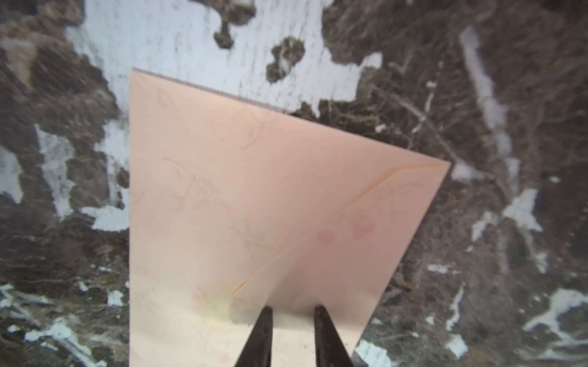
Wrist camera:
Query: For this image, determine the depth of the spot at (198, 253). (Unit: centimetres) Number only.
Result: 8.9
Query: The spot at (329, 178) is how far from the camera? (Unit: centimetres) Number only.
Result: 7.6
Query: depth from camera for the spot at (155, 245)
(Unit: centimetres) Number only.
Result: 9.0
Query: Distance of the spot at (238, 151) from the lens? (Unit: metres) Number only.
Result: 0.075
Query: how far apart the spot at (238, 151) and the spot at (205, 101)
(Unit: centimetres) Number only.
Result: 1.9
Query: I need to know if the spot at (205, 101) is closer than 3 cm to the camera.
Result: no
